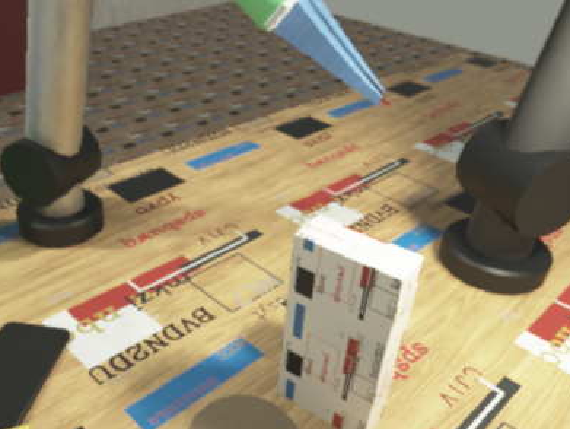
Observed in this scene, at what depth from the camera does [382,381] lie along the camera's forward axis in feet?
1.59

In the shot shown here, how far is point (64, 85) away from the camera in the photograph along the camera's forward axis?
2.088 ft

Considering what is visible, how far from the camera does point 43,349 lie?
1.853 feet

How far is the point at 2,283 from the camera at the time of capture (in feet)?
2.16

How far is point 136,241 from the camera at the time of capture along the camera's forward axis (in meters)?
0.76

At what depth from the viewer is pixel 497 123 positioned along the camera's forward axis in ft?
2.36

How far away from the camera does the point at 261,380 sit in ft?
1.86

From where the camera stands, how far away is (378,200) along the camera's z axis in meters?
0.91

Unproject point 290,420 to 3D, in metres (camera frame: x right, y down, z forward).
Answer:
(0.005, 0.190, 0.522)

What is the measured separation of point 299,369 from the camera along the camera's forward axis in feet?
1.72
